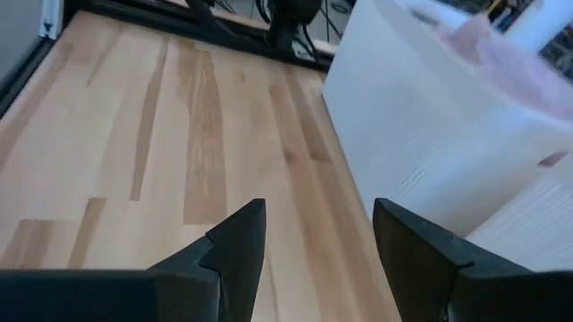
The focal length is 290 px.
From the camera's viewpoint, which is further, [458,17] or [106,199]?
[458,17]

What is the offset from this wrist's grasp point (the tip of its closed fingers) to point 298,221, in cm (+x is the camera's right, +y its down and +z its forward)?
(0.3, 5.4, 24.8)

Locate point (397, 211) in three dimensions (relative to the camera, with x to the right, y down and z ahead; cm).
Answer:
(3.4, 1.5, 8.9)

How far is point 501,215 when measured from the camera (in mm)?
263

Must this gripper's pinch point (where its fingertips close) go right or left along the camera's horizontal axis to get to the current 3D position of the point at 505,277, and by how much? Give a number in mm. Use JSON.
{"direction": "right", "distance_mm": 25}

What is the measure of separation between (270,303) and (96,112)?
314mm

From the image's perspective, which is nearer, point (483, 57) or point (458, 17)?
point (483, 57)

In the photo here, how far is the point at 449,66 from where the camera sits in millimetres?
282

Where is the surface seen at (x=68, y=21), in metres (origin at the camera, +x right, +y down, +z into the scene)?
(-0.365, -0.235, 0.474)

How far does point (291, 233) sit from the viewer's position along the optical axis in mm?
341

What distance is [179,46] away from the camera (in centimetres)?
53.9

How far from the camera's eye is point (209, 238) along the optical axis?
0.07m

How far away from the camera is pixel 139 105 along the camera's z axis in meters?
0.40

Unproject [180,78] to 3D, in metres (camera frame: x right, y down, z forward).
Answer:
(-0.177, -0.139, 0.473)

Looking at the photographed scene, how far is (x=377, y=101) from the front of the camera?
0.40 meters

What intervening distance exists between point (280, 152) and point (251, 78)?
0.20 metres

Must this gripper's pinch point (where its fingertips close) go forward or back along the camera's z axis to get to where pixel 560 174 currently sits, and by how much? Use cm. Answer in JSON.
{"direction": "forward", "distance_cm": 11.2}

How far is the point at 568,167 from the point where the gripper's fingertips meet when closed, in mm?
230

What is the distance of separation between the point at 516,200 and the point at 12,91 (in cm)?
54.7

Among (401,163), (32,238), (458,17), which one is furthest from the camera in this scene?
(458,17)

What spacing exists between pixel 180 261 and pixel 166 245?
24.6cm

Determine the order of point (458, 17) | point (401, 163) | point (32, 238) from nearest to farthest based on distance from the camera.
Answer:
point (32, 238)
point (401, 163)
point (458, 17)

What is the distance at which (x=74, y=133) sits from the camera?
32.9 centimetres

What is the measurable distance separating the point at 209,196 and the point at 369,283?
21.1 centimetres

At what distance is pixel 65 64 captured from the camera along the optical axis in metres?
0.40

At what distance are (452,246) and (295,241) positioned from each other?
279 millimetres

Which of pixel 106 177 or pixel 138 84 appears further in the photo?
pixel 138 84
